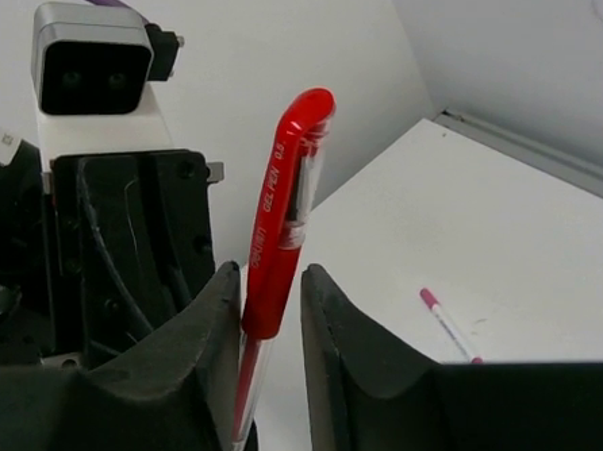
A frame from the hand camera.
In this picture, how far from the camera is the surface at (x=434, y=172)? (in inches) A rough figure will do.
It's about 32 in away.
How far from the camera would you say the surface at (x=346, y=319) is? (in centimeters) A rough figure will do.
I'd estimate 10 cm.
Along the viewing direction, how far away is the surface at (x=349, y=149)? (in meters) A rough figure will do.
Close to 0.98 m.
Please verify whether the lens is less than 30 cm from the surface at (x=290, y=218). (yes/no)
yes
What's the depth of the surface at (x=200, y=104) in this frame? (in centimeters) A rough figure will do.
Close to 81 cm.
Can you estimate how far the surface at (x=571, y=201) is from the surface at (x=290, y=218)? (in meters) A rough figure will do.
Straight line: 0.66 m.
